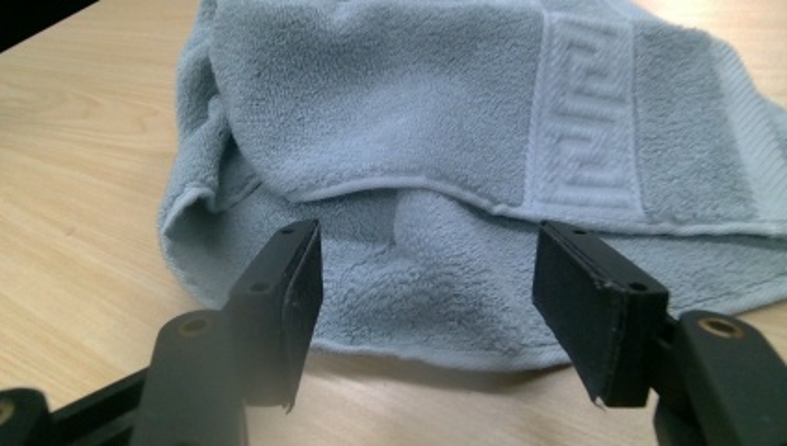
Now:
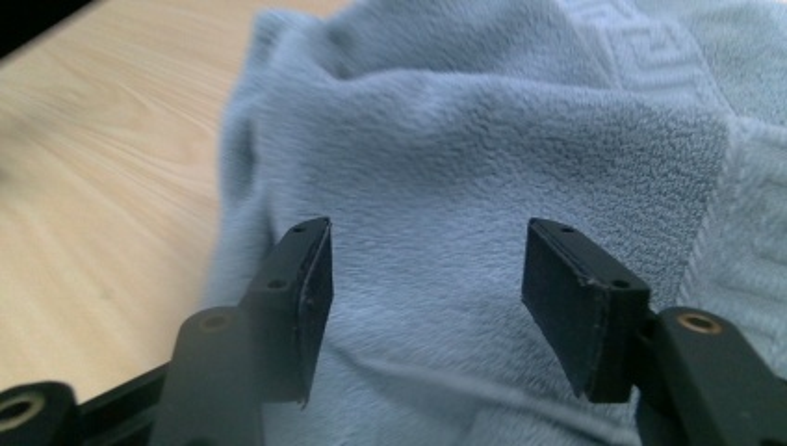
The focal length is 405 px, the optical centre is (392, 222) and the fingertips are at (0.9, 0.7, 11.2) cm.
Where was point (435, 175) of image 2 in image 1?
[353, 70]
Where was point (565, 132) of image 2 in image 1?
[439, 27]
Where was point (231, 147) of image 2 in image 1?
[186, 85]
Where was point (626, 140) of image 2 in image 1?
[481, 29]
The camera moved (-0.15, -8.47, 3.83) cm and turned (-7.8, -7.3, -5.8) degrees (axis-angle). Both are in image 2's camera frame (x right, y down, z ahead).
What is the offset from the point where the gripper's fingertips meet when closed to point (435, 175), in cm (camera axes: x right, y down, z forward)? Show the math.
Same point in image 1: (353, 70)
Lens distortion: small
Without the rotation = (353, 70) rotated by (7.8, 7.3, 5.8) degrees = (423, 3)
Disparity in y = 3 - 175 = -172 px
Pixels from centre = 3 - 222 = -219 px
Depth = (focal length × move down - pixels from centre × move ahead) / disparity = (405 × (-8.47) - (-219) × 3.83) / (-172) = (-3430.35 - (-838.77)) / (-172) = -2591.58 / (-172) = 15.1 cm
Right of the camera = (x - centre x) × depth / focal length = (435 - 392) × 15.1 / 405 = 1.6 cm
Down from the camera = (y - centre y) × depth / focal length = (175 - 222) × 15.1 / 405 = -1.8 cm
From the fingertips = (right, down, depth) - fingertips = (1.6, -1.8, 15.1) - (0.9, 0.7, 11.2) = (0.7, -2.5, 3.9) cm
Between the fingers? no
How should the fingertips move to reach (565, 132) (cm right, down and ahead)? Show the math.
Same point in image 1: (439, 27)
Lens distortion: small
Without the rotation = (439, 27) rotated by (7.8, 7.3, 5.8) degrees = (523, -44)
Disparity in y = -44 - 132 = -176 px
Pixels from centre = -44 - 222 = -266 px
Depth = (focal length × move down - pixels from centre × move ahead) / disparity = (405 × (-8.47) - (-266) × 3.83) / (-176) = (-3430.35 - (-1018.78)) / (-176) = -2411.57 / (-176) = 13.7 cm
Right of the camera = (x - centre x) × depth / focal length = (565 - 392) × 13.7 / 405 = 5.9 cm
Down from the camera = (y - centre y) × depth / focal length = (132 - 222) × 13.7 / 405 = -3.0 cm
From the fingertips = (right, down, depth) - fingertips = (5.9, -3.0, 13.7) - (0.9, 0.7, 11.2) = (5.0, -3.7, 2.5) cm
Between the fingers? no
